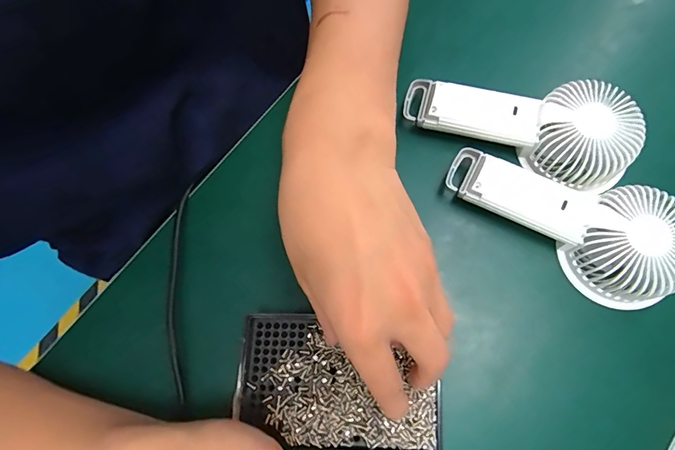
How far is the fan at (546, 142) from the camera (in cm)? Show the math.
Opposite edges: (412, 81), (627, 168)
Physical size: about 18.2 cm
Size in pixels = sqrt((627 - 412)^2 + (168 - 81)^2) = 232 px
Focal length: about 380 px
Depth = focal length * physical size / size in pixels = 380 * 18.2 / 232 = 29.8 cm
